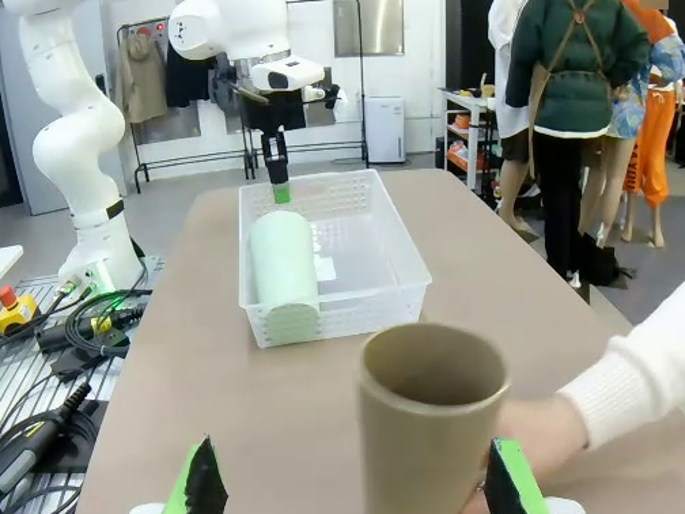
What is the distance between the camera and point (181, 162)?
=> 411.2 cm
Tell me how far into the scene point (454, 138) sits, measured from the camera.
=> 342.3 cm
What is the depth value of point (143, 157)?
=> 404.5 cm
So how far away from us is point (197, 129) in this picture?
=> 401.1 cm
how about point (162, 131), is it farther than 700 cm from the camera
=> no
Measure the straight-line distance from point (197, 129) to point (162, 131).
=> 31.3 cm
